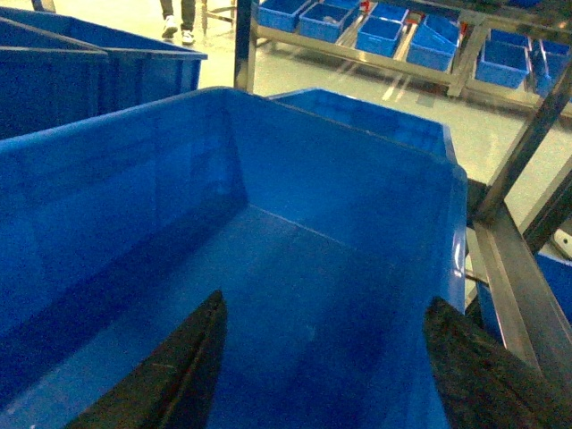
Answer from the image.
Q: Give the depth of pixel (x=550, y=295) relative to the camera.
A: 0.477 m from the camera.
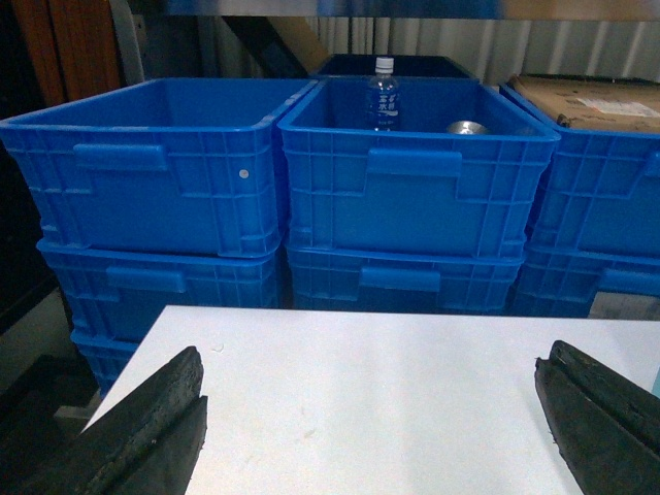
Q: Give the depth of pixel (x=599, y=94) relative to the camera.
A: 0.724 m from the camera.
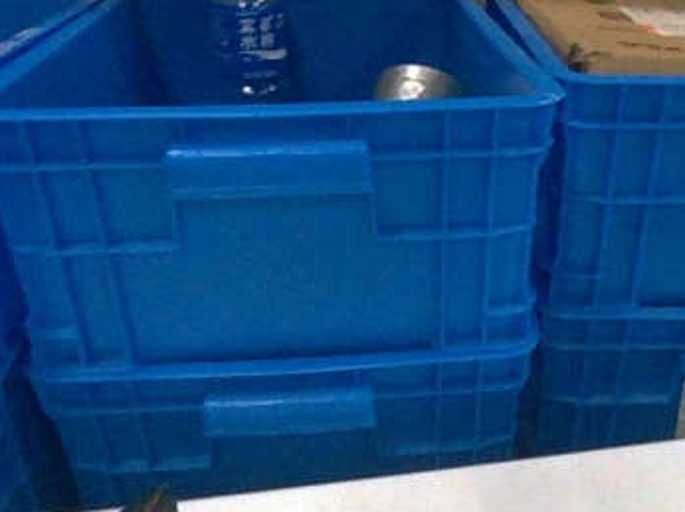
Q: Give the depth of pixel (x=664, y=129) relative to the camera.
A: 0.467 m from the camera.
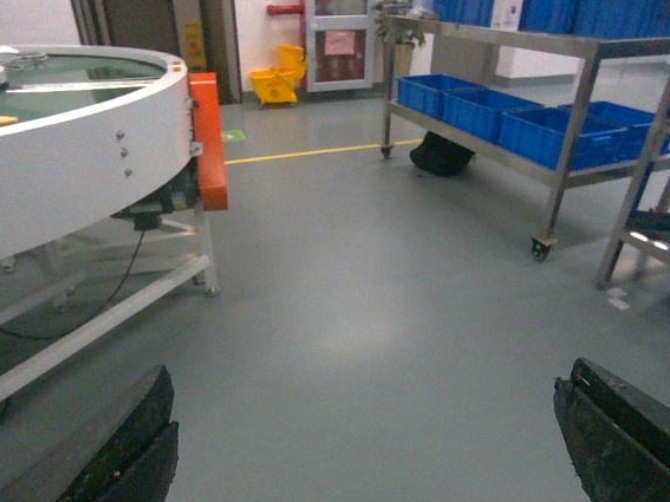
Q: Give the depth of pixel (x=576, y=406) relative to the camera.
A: 0.101 m from the camera.
